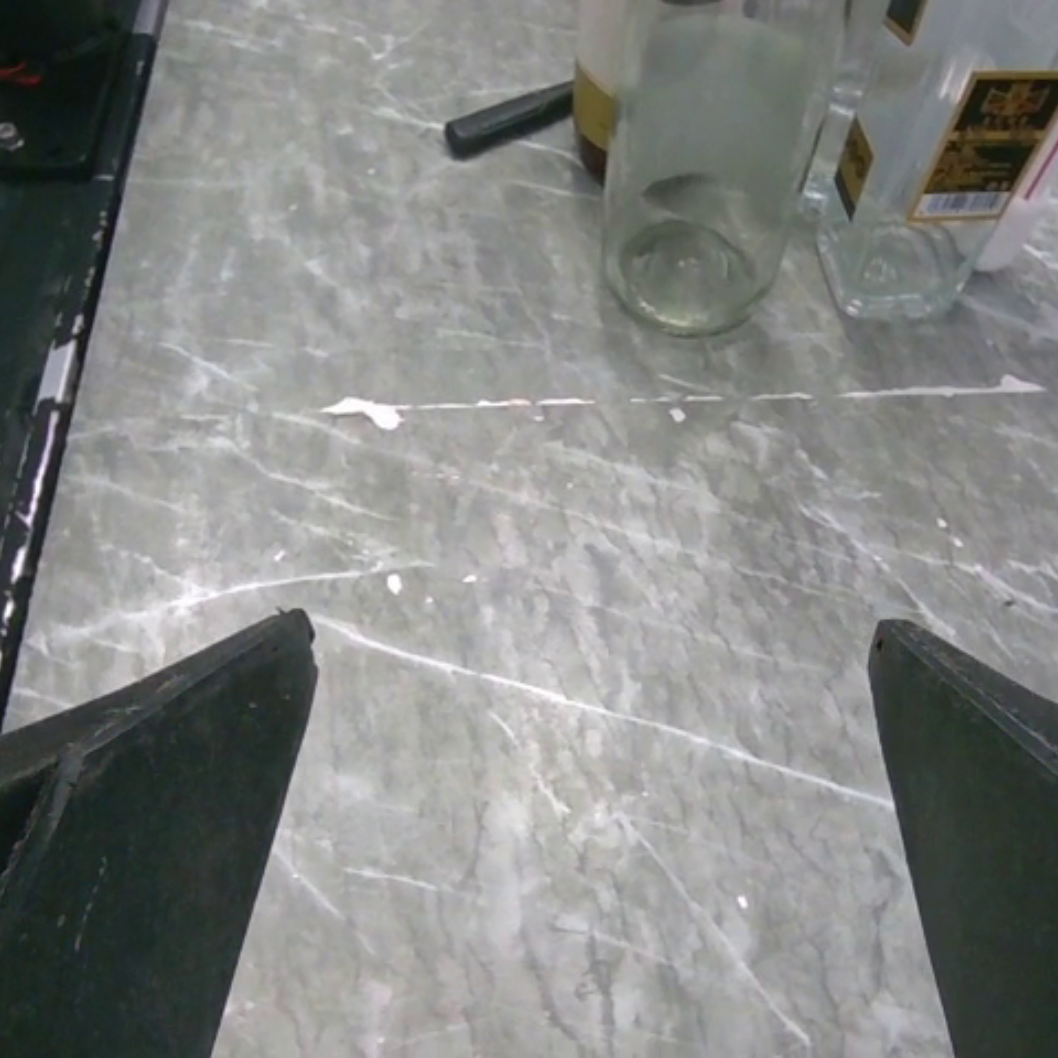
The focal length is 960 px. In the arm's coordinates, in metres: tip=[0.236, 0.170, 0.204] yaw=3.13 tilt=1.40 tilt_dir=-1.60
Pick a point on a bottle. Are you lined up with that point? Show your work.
Bottle: pixel (979, 60)
Going straight down, the gripper lands at: (551, 881)
Offset right in the picture ≈ 0.140 m
Offset up in the picture ≈ 0.262 m
Picture right, in the arm's axes = (cos(yaw), sin(yaw)) = (cos(3.13), sin(3.13)) = (-1.000, 0.012)
Picture up, in the arm's axes = (-sin(yaw), cos(yaw)) = (-0.012, -1.000)
Move = offset right × picture right + offset up × picture up = 0.140 × (-1.000, 0.012) + 0.262 × (-0.012, -1.000) = (-0.143, -0.260) m
Target = tip + move = (0.236, 0.170) + (-0.143, -0.260) = (0.093, -0.090) m
Distance to move = √((-0.143)² + (-0.260)²) = 0.297 m
Lined up (within 0.02 m)? 0.297 ≥ 0.02, so no
